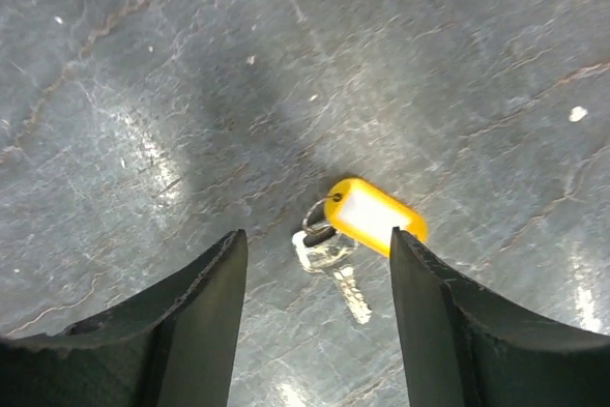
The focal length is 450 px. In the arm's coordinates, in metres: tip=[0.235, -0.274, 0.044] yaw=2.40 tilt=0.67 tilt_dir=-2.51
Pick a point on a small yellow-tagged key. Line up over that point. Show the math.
Small yellow-tagged key: at (364, 212)
Going straight down, the gripper lands at: (307, 214)
Offset right in the image: about 0.021 m
Offset up in the image: about 0.003 m
Image right, in the arm's axes = (cos(yaw), sin(yaw)) = (cos(2.40), sin(2.40)) = (-0.737, 0.675)
Image up, in the arm's axes = (-sin(yaw), cos(yaw)) = (-0.675, -0.737)
Move = offset right * image right + offset up * image up = 0.021 * (-0.737, 0.675) + 0.003 * (-0.675, -0.737) = (-0.018, 0.012) m
Target = tip + move = (0.235, -0.274) + (-0.018, 0.012) = (0.217, -0.262) m
Distance to move = sqrt((-0.018)^2 + 0.012^2) = 0.022 m
Already lined up (within 0.02 m)? 0.022 >= 0.02, so no
